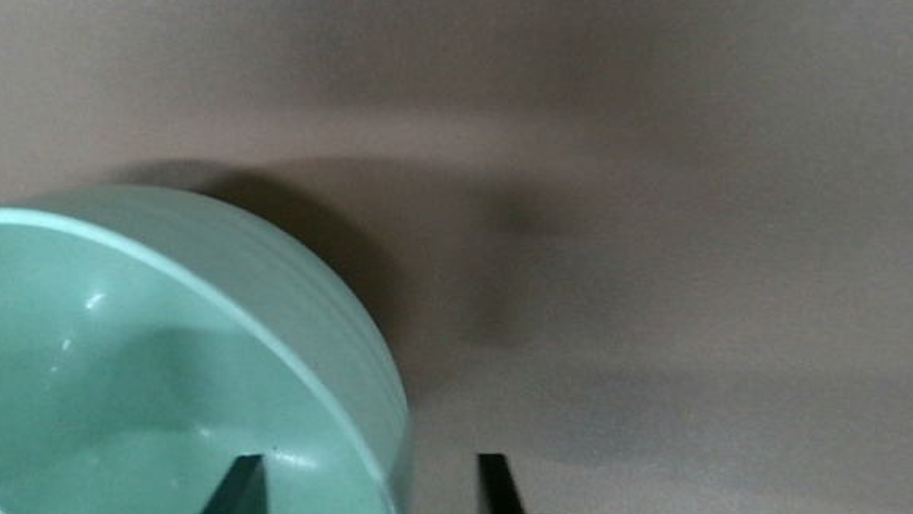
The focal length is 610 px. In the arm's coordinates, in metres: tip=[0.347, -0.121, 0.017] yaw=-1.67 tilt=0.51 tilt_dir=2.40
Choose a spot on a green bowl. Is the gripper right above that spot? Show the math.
Green bowl: pixel (92, 385)
Spot straight below the gripper: (399, 419)
Offset right in the picture ≈ -0.096 m
Offset up in the picture ≈ 0.004 m
Picture right, in the arm's axes = (cos(yaw), sin(yaw)) = (cos(-1.67), sin(-1.67)) = (-0.099, -0.995)
Picture up, in the arm's axes = (-sin(yaw), cos(yaw)) = (0.995, -0.099)
Move = offset right × picture right + offset up × picture up = -0.096 × (-0.099, -0.995) + 0.004 × (0.995, -0.099) = (0.013, 0.095) m
Target = tip + move = (0.347, -0.121) + (0.013, 0.095) = (0.360, -0.026) m
Distance to move = √(0.013² + 0.095²) = 0.096 m
Lined up (within 0.02 m)? 0.096 ≥ 0.02, so no
